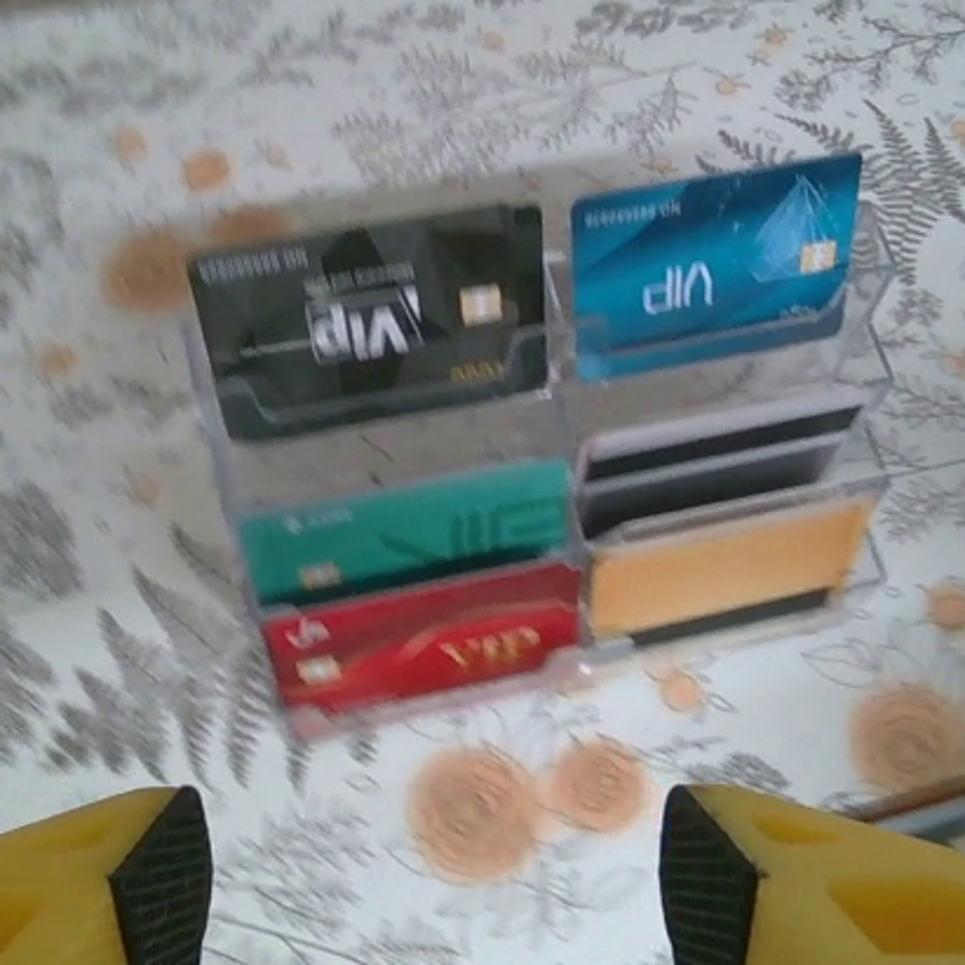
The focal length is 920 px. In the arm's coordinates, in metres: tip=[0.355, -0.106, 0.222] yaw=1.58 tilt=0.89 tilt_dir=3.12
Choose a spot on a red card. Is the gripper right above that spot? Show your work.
Red card: pixel (442, 635)
Going straight down, the gripper lands at: (408, 889)
Gap right in the picture ≈ 0.010 m
Gap up in the picture ≈ 0.068 m
Picture right, in the arm's axes = (cos(yaw), sin(yaw)) = (cos(1.58), sin(1.58)) = (-0.009, 1.000)
Picture up, in the arm's axes = (-sin(yaw), cos(yaw)) = (-1.000, -0.009)
Move = gap right × picture right + gap up × picture up = 0.010 × (-0.009, 1.000) + 0.068 × (-1.000, -0.009) = (-0.068, 0.009) m
Goal = tip + move = (0.355, -0.106) + (-0.068, 0.009) = (0.287, -0.097) m
Distance to move = √((-0.068)² + 0.009²) = 0.069 m
Lined up (within 0.02 m)? 0.069 ≥ 0.02, so no
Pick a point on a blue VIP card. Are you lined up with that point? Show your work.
Blue VIP card: pixel (707, 268)
Going straight down, the gripper lands at: (408, 889)
Gap right in the picture ≈ 0.084 m
Gap up in the picture ≈ 0.159 m
Picture right, in the arm's axes = (cos(yaw), sin(yaw)) = (cos(1.58), sin(1.58)) = (-0.009, 1.000)
Picture up, in the arm's axes = (-sin(yaw), cos(yaw)) = (-1.000, -0.009)
Move = gap right × picture right + gap up × picture up = 0.084 × (-0.009, 1.000) + 0.159 × (-1.000, -0.009) = (-0.160, 0.083) m
Goal = tip + move = (0.355, -0.106) + (-0.160, 0.083) = (0.195, -0.023) m
Distance to move = √((-0.160)² + 0.083²) = 0.180 m
Lined up (within 0.02 m)? 0.180 ≥ 0.02, so no
